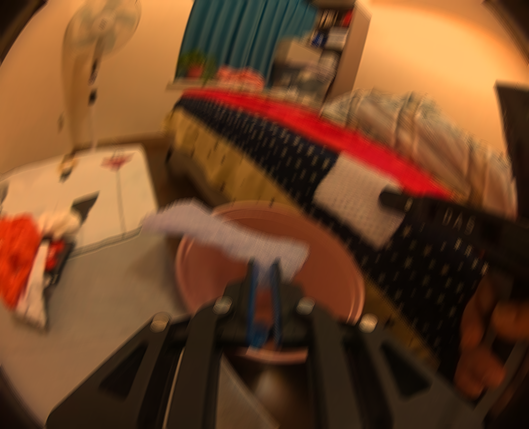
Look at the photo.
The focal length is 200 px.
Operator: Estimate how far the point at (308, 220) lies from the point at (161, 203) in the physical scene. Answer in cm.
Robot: Best guess: 77.1 cm.
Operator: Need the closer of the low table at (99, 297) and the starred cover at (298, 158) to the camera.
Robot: The low table.
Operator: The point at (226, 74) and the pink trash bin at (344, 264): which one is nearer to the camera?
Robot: Going with the pink trash bin at (344, 264).
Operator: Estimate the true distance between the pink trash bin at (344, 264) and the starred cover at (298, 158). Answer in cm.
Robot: Close to 19.5 cm.
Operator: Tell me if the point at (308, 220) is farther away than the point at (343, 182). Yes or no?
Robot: yes
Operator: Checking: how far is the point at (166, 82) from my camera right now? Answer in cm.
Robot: 111.6 cm, roughly.
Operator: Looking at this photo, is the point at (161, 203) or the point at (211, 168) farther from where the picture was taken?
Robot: Looks like the point at (161, 203).
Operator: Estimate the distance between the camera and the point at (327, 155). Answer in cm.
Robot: Its depth is about 31.6 cm.
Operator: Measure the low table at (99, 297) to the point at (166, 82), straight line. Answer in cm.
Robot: It's about 152.7 cm.
